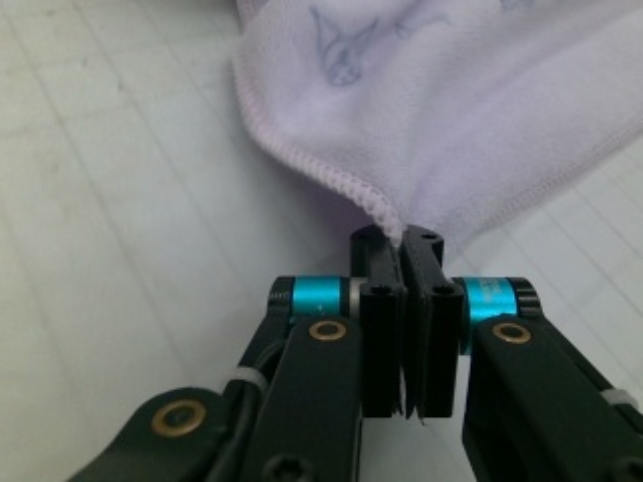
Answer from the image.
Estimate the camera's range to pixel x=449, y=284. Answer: About 0.076 meters
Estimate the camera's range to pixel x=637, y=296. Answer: About 0.132 meters
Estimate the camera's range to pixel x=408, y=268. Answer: About 0.085 meters
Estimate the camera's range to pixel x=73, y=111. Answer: About 0.128 meters
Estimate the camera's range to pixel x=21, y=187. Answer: About 0.113 meters
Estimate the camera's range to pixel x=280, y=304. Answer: About 0.081 meters
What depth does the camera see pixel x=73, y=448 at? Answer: About 0.086 meters
